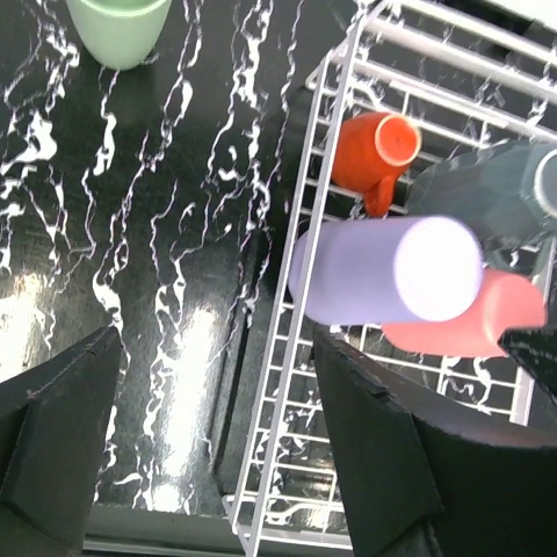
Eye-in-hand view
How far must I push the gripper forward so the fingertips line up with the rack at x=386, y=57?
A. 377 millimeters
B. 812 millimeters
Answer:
A
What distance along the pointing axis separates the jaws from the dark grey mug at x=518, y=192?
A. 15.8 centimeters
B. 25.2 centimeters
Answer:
A
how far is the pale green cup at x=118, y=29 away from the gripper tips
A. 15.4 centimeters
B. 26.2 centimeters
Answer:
B
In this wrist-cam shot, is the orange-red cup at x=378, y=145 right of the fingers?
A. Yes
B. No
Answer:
A
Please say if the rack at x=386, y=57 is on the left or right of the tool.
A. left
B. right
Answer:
B
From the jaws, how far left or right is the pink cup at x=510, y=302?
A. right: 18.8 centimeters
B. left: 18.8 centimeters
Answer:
A
